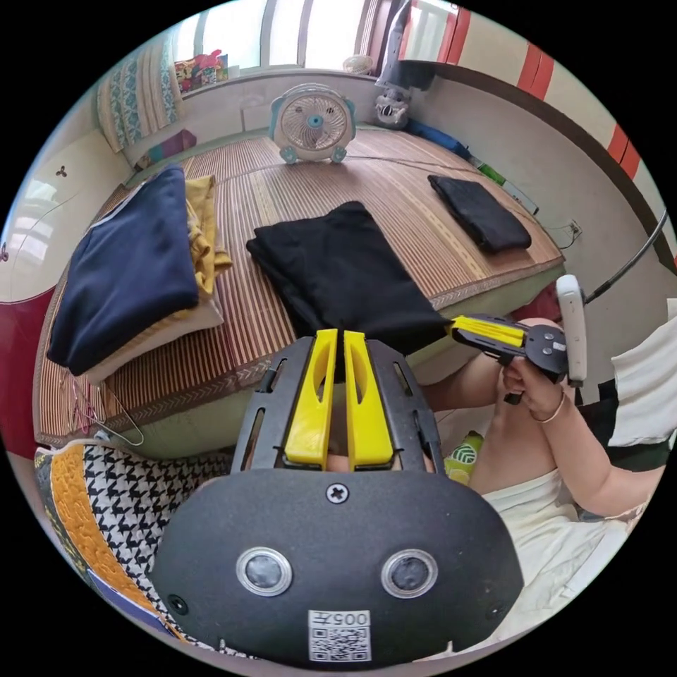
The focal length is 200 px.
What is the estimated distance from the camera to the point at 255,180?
53.8 centimetres

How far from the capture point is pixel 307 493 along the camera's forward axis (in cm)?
4.7

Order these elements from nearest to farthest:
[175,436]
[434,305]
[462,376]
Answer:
[175,436] < [434,305] < [462,376]

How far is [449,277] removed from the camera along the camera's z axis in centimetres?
45.3

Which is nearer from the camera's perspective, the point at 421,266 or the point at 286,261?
the point at 286,261

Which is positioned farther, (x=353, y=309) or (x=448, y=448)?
(x=448, y=448)

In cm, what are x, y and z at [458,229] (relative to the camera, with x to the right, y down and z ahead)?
(38.8, -38.3, 53.3)

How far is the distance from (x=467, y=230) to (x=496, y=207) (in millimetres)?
325

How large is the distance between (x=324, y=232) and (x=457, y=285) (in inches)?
14.09

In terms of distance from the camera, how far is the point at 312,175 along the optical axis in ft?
1.879

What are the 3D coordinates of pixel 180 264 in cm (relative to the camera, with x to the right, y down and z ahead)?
(-20.7, -10.3, 19.4)

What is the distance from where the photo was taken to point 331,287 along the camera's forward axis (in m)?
0.387

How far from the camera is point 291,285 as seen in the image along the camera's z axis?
37.2 cm

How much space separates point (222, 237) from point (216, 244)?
0.183 metres

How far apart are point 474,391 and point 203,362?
25.74 inches

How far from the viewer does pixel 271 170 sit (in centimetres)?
57.6

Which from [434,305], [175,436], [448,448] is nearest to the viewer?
[175,436]

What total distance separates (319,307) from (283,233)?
196 mm

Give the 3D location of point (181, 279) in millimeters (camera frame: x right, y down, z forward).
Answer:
(-196, -79, 190)

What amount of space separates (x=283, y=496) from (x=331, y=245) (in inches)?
18.25

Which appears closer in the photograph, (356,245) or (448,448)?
(356,245)

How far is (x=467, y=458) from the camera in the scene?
1.496 ft

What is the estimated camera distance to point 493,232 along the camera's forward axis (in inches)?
19.34
